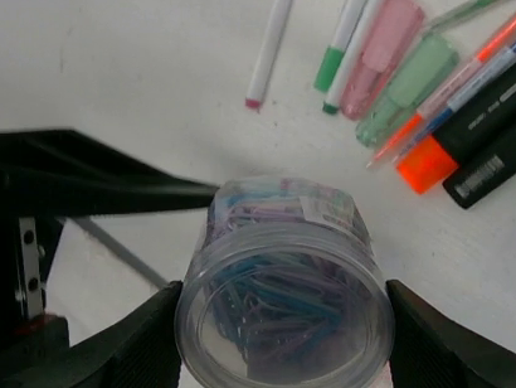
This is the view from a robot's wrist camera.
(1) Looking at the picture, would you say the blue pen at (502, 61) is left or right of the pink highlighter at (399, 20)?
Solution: right
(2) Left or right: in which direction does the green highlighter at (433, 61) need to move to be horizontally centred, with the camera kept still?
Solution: left
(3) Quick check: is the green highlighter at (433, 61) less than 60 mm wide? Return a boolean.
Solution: true
